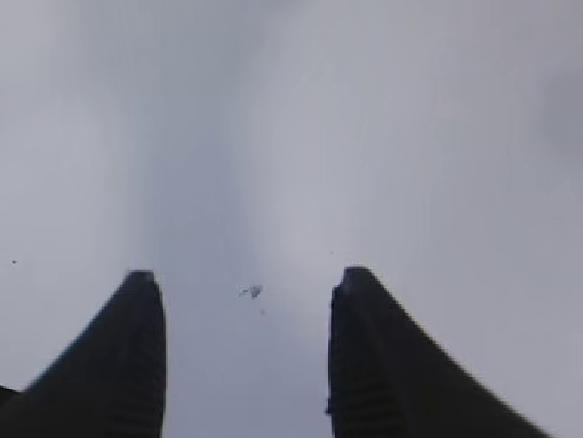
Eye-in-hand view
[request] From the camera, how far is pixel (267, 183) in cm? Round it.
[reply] 28 centimetres
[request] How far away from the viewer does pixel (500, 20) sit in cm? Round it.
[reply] 27 centimetres
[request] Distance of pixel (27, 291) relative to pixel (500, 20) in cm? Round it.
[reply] 21 centimetres
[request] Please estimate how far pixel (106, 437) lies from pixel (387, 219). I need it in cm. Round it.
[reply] 22 centimetres
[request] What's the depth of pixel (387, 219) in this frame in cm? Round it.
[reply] 29 centimetres
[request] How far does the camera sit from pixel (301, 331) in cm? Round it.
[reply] 30 centimetres
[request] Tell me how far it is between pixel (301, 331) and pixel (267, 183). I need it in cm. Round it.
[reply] 6 centimetres
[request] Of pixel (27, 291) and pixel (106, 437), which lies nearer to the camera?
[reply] pixel (106, 437)
